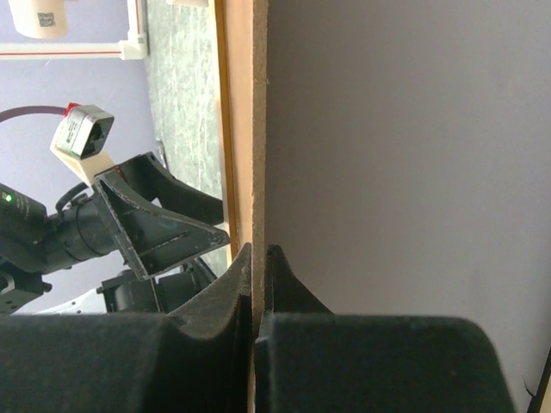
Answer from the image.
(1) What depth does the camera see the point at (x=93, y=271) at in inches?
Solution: 32.6 inches
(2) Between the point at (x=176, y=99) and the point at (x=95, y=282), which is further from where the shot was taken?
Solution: the point at (x=95, y=282)
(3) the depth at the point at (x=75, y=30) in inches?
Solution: 28.2 inches
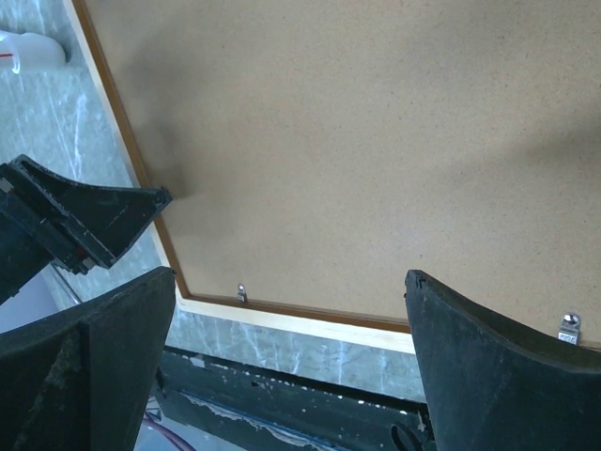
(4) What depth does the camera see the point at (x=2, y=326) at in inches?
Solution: 29.7 inches
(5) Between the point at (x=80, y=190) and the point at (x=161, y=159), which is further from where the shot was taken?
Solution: the point at (x=161, y=159)
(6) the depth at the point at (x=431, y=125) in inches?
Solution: 8.3 inches
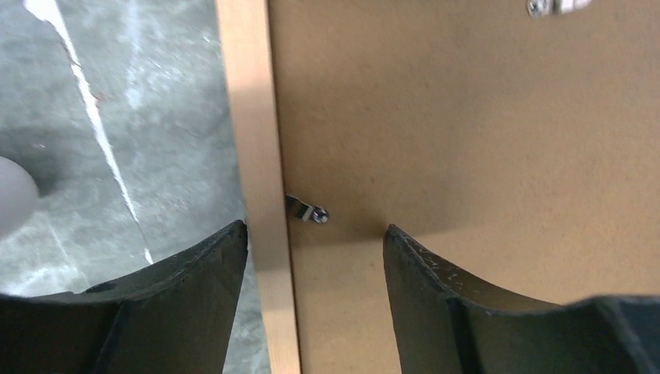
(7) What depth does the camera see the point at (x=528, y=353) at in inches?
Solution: 1.9 inches
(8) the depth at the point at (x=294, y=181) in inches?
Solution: 5.6 inches
